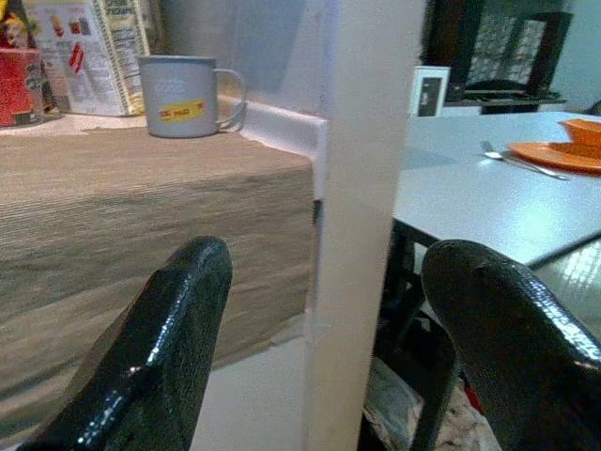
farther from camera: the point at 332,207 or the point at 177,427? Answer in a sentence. For the point at 332,207 versus the point at 177,427, the deeper object is the point at 332,207.
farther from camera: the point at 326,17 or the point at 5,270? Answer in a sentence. For the point at 326,17 versus the point at 5,270, the deeper object is the point at 326,17.
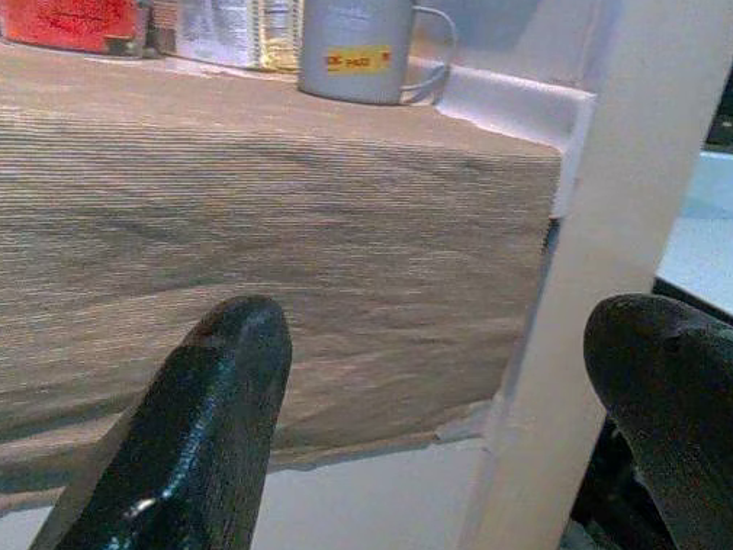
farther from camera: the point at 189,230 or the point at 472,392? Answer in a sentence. For the point at 189,230 versus the point at 472,392, the deeper object is the point at 472,392.
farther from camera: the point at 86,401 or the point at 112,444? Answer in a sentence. For the point at 86,401 versus the point at 112,444, the deeper object is the point at 86,401.
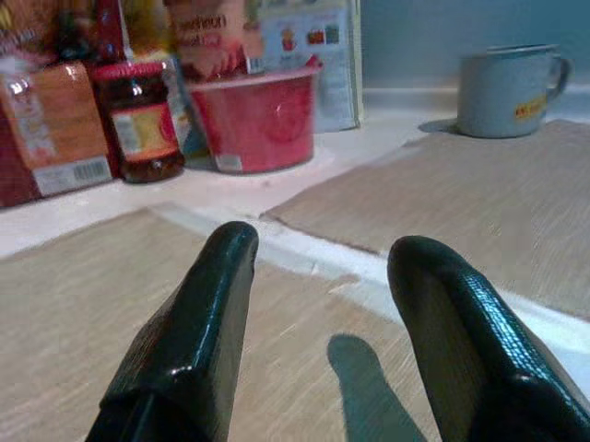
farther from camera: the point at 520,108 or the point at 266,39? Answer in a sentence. For the point at 520,108 versus the point at 266,39, the deeper object is the point at 266,39.
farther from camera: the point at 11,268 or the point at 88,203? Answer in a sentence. For the point at 11,268 versus the point at 88,203, the deeper object is the point at 88,203.
